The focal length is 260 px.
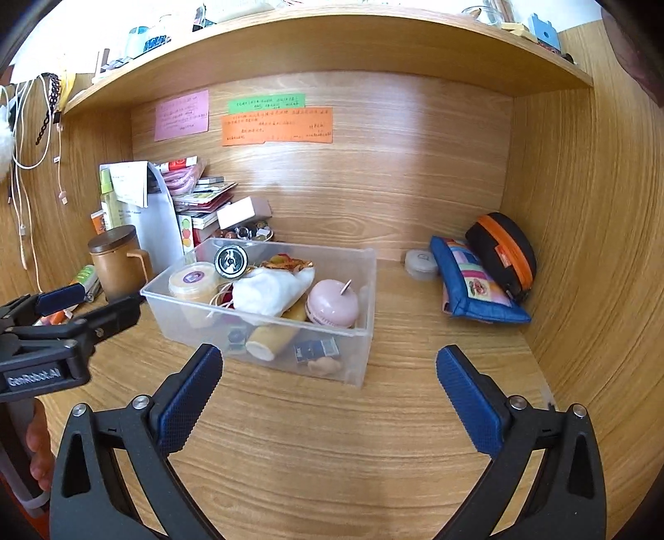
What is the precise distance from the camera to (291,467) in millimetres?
164

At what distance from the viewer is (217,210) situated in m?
0.411

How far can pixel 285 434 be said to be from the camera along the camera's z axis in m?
0.192

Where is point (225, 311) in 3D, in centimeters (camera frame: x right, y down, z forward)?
(-9.4, 3.3, 22.0)

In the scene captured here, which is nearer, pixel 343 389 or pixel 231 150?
pixel 343 389

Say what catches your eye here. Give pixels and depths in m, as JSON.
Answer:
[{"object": "blue pouch", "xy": [473, 283], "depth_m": 0.298}]

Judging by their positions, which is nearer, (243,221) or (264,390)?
(264,390)

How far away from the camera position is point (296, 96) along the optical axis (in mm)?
356

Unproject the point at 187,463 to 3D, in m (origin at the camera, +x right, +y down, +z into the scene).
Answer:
(-0.120, 0.160, 0.150)

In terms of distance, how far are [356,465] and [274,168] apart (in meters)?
0.453

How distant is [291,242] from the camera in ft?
1.613

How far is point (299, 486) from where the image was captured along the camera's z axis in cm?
14.9

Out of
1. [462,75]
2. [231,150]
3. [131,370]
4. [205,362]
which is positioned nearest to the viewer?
[205,362]

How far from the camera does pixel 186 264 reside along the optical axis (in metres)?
0.316

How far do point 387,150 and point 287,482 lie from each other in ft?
1.512

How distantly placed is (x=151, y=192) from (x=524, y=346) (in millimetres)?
621

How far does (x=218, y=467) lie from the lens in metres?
0.154

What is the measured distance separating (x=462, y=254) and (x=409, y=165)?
0.173 metres
